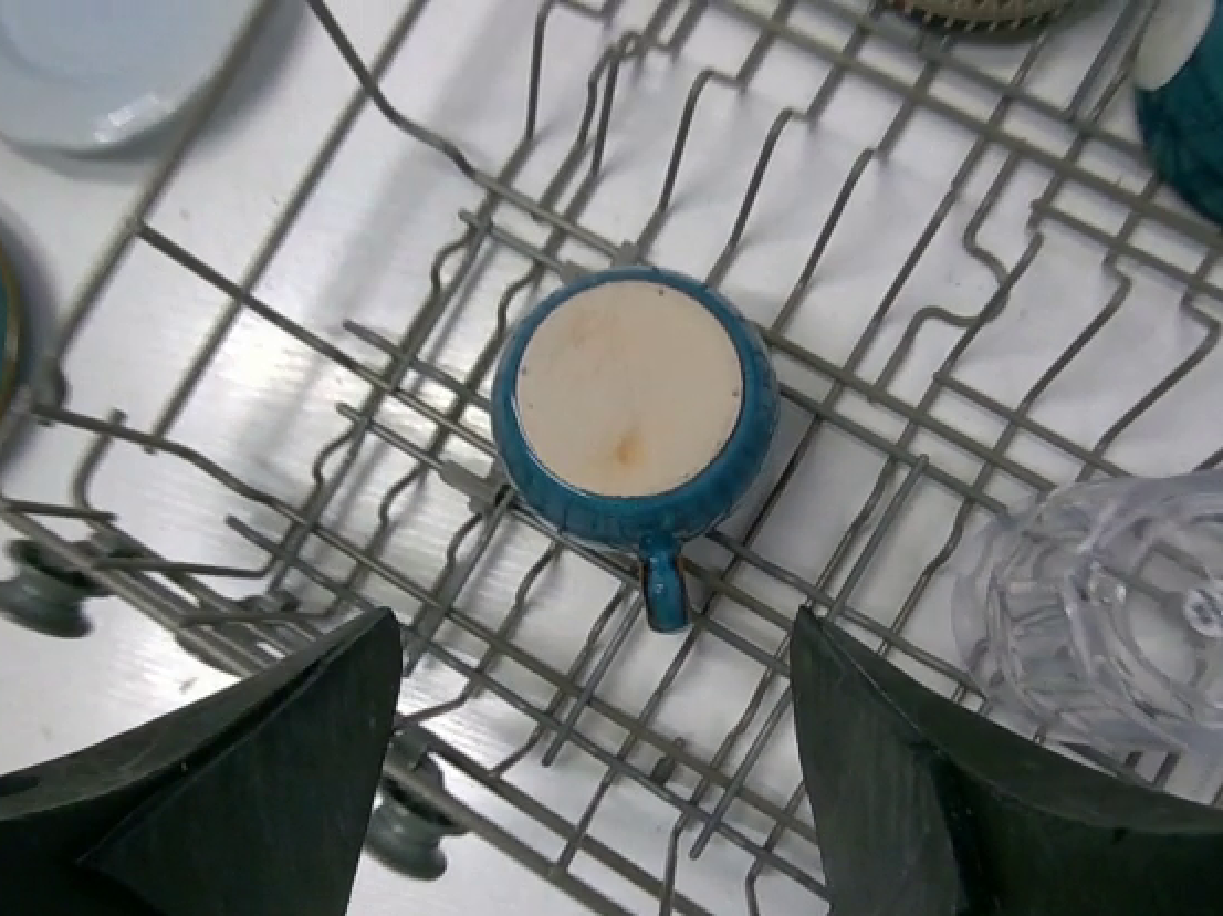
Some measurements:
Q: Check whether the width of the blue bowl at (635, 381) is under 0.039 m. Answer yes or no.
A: No.
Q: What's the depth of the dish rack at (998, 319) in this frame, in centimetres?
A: 30.4 cm.
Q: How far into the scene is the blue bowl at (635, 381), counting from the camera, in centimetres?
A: 24.2 cm.
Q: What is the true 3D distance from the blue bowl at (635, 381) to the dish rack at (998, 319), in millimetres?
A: 146 mm.
